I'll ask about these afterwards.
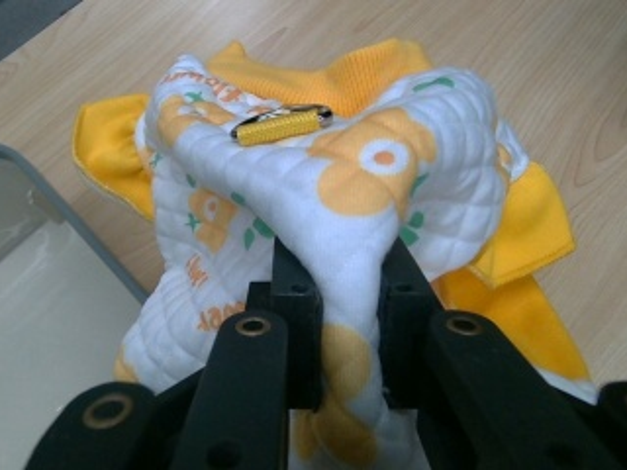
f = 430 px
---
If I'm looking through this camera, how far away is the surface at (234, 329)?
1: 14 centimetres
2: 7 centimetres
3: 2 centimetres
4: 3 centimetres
2: 7 centimetres
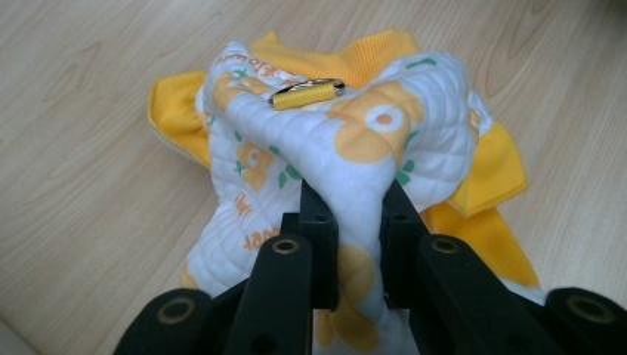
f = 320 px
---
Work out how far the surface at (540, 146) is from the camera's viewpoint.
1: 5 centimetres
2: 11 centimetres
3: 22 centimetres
3: 22 centimetres
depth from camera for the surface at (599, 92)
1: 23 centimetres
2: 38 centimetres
1: 23 centimetres
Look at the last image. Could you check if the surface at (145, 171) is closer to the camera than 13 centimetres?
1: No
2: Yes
1: No
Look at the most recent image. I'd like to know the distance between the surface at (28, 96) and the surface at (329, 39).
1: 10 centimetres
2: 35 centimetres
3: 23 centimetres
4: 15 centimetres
3: 23 centimetres
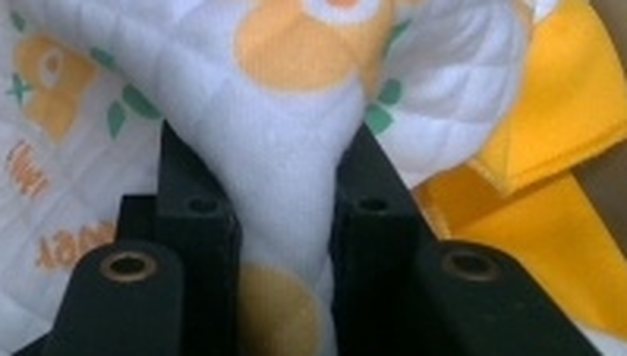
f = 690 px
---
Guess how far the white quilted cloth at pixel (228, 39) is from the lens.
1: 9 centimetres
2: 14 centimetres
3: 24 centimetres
1: 9 centimetres
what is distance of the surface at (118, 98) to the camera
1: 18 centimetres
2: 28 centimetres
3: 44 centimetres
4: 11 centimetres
4: 11 centimetres
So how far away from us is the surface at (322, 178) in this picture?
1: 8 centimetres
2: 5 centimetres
1: 8 centimetres
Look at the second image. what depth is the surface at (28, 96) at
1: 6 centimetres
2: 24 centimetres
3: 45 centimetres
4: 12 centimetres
2: 24 centimetres
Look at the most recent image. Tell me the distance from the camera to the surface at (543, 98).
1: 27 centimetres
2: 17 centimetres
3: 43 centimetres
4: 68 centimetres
2: 17 centimetres
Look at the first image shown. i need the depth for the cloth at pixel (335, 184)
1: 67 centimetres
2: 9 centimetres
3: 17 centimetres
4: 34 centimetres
2: 9 centimetres
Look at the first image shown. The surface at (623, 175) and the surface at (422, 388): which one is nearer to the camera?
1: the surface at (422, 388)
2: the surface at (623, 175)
1: the surface at (422, 388)
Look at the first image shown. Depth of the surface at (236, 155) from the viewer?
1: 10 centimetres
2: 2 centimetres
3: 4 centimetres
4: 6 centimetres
1: 10 centimetres
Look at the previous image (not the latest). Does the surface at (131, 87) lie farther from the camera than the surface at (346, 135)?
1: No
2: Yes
2: Yes
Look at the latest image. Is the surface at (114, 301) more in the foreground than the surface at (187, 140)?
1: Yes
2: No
1: Yes
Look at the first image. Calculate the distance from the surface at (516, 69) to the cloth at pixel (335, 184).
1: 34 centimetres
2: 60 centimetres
1: 34 centimetres
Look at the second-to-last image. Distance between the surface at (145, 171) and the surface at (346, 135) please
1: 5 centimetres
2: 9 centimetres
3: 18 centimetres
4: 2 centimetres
3: 18 centimetres
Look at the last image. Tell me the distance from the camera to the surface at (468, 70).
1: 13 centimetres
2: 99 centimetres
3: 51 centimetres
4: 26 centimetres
1: 13 centimetres
